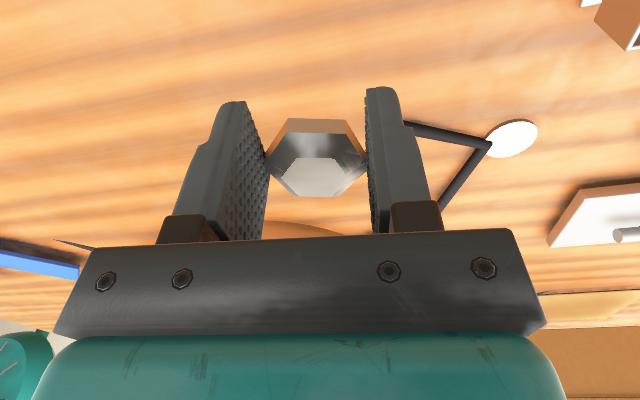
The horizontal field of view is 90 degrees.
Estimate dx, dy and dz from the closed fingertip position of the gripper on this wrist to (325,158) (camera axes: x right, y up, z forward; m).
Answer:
(0.005, -0.011, -0.009)

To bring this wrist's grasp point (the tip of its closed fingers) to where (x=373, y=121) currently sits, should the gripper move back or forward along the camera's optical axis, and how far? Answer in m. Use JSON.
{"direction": "back", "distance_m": 0.029}

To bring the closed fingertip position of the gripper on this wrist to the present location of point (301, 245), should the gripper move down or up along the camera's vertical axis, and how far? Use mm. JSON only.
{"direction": "down", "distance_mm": 37}

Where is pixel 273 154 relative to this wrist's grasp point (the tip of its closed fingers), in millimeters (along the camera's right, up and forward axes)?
(-15, -9, -2)

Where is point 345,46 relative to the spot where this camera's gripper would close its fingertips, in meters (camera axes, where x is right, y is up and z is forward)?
(0.021, 0.081, 0.095)

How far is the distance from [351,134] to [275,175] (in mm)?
35

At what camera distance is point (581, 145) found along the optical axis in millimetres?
296

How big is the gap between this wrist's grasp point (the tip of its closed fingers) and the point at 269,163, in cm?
2.1

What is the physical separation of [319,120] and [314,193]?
32mm

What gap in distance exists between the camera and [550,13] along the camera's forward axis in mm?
205

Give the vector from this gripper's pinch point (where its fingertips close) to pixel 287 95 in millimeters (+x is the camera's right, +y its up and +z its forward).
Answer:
(-23, 58, 129)

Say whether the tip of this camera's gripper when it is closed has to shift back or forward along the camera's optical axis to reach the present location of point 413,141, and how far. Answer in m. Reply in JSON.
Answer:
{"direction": "back", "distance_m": 0.036}

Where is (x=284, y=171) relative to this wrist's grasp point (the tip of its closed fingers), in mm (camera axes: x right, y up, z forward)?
(-11, -15, -2)

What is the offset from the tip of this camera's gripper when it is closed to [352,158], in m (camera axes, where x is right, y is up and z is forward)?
(0.016, -0.010, -0.003)

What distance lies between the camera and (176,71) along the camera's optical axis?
0.793ft

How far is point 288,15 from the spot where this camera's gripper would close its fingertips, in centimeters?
12.4

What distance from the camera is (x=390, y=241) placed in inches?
2.63

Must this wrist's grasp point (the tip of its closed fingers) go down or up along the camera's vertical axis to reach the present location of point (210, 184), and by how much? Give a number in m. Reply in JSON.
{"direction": "down", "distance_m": 0.022}

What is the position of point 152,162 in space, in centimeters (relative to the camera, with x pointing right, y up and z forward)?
(-17.0, 3.8, 32.4)

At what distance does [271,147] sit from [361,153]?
0.121 feet
